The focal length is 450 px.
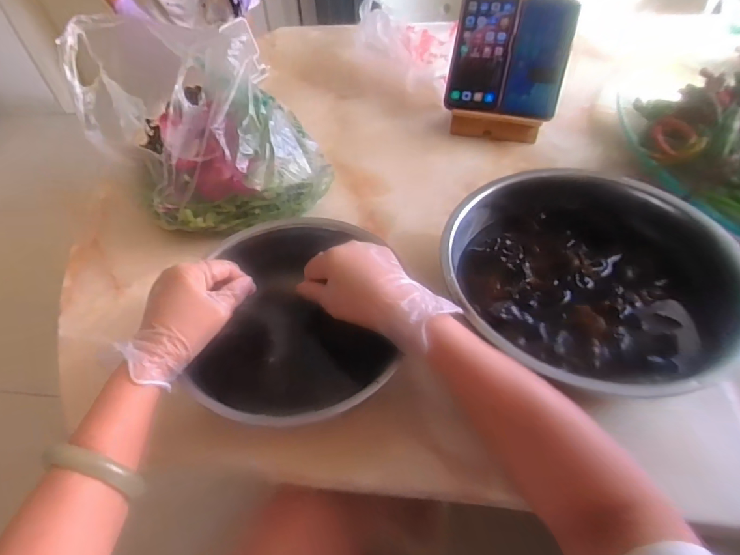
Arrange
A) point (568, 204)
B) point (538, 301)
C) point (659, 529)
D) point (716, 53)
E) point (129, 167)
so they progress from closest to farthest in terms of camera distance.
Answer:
point (659, 529)
point (538, 301)
point (568, 204)
point (129, 167)
point (716, 53)

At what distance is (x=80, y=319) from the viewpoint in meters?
0.50

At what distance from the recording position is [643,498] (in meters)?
0.32

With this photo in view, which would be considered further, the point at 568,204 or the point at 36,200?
the point at 36,200

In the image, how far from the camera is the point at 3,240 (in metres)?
2.04

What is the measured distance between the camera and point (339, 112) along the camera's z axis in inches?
29.64

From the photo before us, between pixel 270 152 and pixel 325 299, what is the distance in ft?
0.79

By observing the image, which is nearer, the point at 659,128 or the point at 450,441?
the point at 450,441

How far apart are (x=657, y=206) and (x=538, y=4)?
347 millimetres

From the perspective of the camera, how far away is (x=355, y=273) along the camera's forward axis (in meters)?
0.36

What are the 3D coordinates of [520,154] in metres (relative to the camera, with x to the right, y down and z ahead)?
(0.219, -0.181, 0.678)

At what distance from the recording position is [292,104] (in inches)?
30.72

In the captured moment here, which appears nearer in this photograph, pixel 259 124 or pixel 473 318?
pixel 473 318

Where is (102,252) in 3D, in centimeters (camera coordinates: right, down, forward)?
(-34.8, -3.3, 56.4)

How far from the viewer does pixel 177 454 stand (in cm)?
45.3

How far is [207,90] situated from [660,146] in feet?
1.86

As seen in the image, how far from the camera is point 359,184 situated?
24.81 inches

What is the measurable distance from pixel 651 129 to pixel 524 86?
17.5cm

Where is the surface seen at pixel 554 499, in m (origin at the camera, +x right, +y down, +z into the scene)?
(0.132, 0.160, 0.337)

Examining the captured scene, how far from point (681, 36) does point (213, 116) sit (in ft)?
3.06

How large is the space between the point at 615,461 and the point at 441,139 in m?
0.52

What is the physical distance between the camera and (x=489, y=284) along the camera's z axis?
1.538 feet

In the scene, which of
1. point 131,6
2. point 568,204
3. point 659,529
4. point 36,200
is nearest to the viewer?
point 659,529
